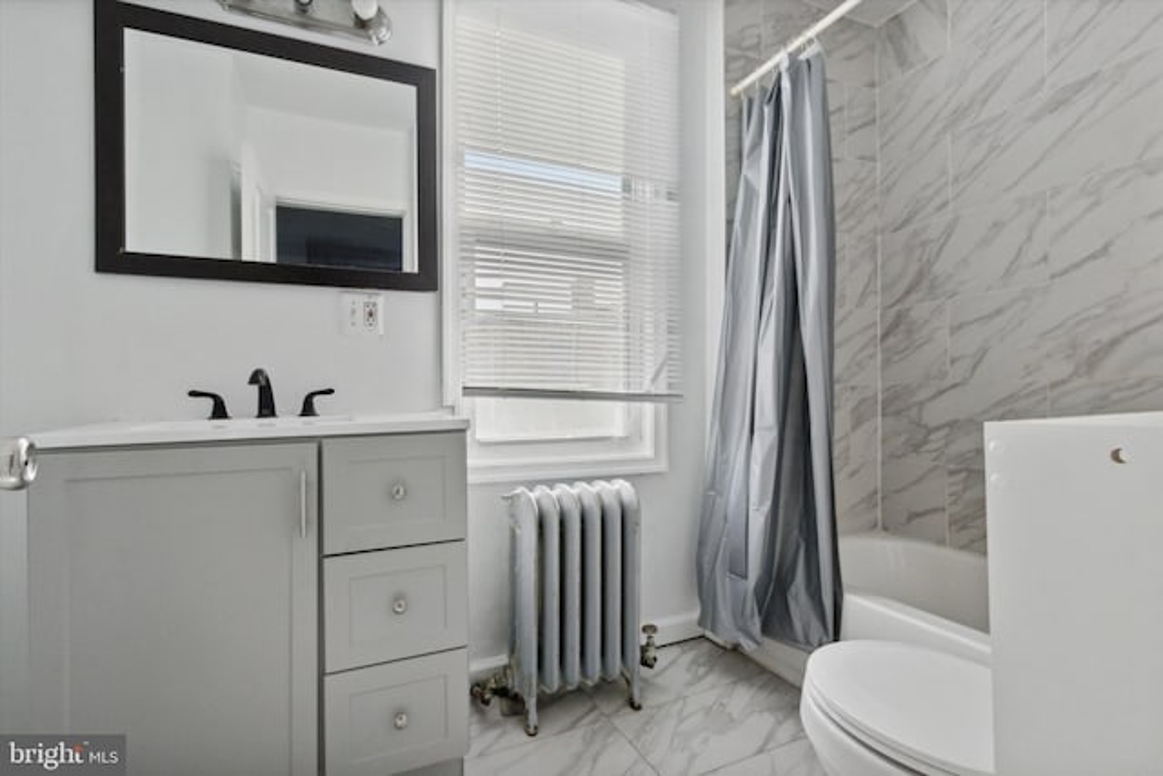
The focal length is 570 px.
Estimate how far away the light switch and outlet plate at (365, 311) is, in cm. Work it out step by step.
Edges: (341, 313), (384, 313)
True size ≈ 12.9 cm
Size in the image = 384 - 341 = 43 px
Depth = focal length × true size / size in the image = 570 × 12.9 / 43 = 171.0 cm
